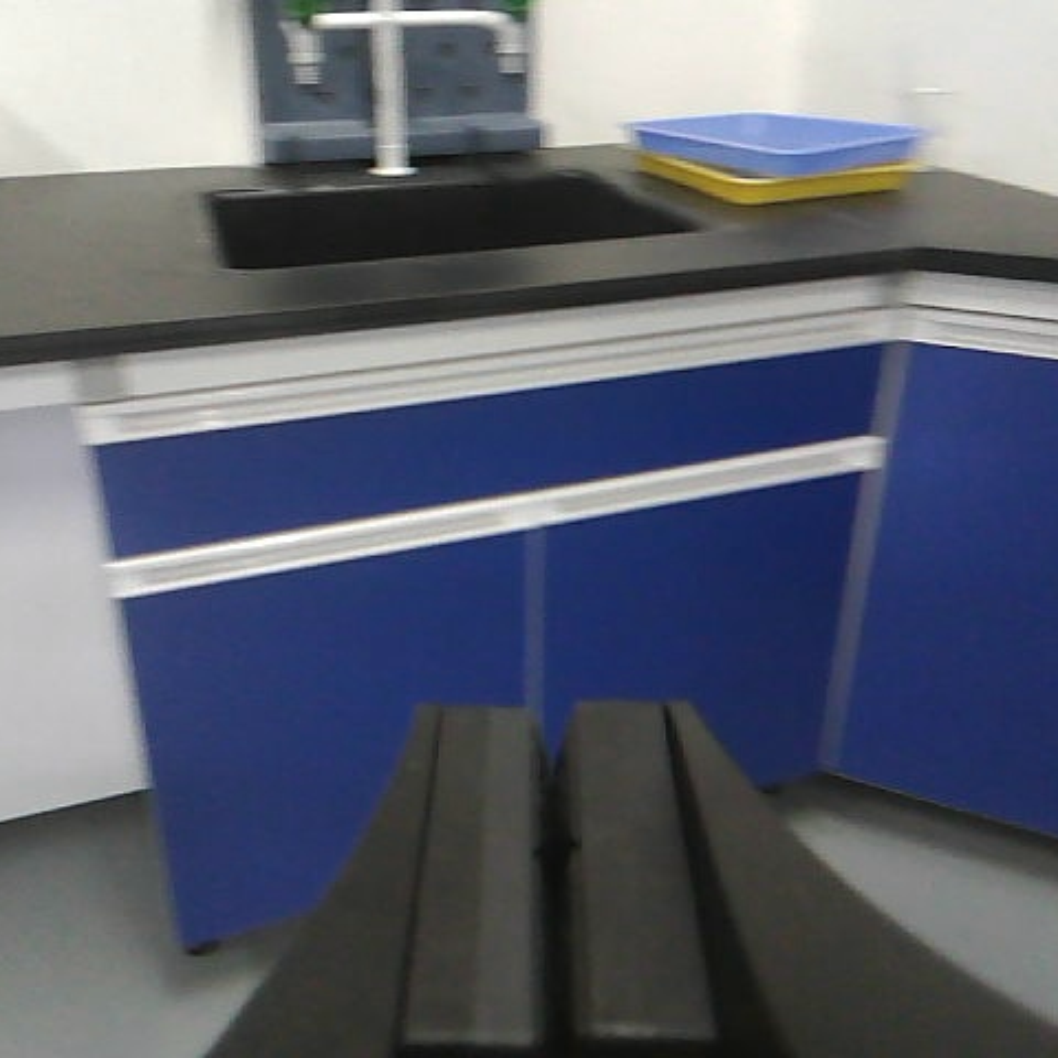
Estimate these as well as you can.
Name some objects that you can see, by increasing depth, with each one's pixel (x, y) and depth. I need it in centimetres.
blue cabinet: [276, 710]; 107.7 cm
blue cabinet: [728, 607]; 122.7 cm
yellow plastic tray: [735, 188]; 125.5 cm
black sink: [322, 225]; 138.2 cm
white faucet: [395, 89]; 139.7 cm
blue plastic tray: [768, 144]; 147.8 cm

